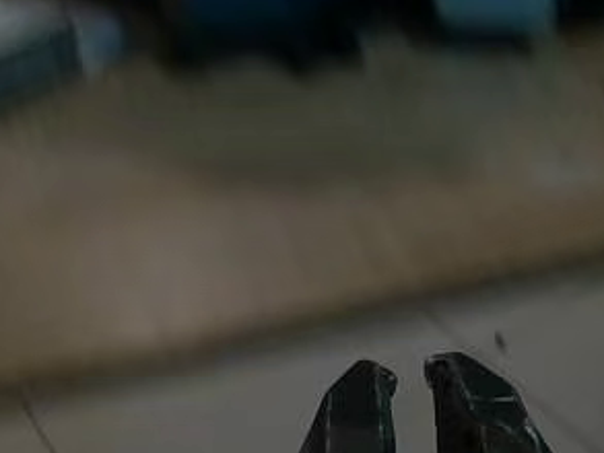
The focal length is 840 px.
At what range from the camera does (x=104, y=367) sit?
0.805 feet

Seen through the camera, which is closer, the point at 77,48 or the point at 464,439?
the point at 464,439

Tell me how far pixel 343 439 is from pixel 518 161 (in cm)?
26.8

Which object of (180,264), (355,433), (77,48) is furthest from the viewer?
(77,48)

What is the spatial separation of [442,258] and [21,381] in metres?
0.139

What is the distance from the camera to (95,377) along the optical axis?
0.245 metres

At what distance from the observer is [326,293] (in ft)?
0.888

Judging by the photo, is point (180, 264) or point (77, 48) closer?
point (180, 264)

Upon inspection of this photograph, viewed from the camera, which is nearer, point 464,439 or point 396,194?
point 464,439

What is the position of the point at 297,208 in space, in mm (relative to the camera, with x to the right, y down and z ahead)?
(-1, -6, 309)

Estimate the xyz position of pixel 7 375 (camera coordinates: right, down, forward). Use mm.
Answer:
(-84, 43, 244)

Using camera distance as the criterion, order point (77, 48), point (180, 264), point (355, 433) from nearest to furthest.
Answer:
point (355, 433) → point (180, 264) → point (77, 48)

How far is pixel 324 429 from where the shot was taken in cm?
8.6

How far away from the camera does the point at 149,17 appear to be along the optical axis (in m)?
0.420

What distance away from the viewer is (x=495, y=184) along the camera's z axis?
322 millimetres

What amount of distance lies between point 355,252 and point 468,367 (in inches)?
7.61

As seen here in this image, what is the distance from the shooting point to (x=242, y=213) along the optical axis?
1.006 feet

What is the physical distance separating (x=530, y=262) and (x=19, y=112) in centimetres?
21.5

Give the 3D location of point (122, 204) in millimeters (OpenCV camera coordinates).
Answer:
(-64, -8, 309)

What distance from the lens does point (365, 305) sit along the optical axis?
267 mm

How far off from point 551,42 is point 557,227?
0.512 feet

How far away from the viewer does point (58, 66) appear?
367 millimetres

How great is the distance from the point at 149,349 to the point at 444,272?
99mm
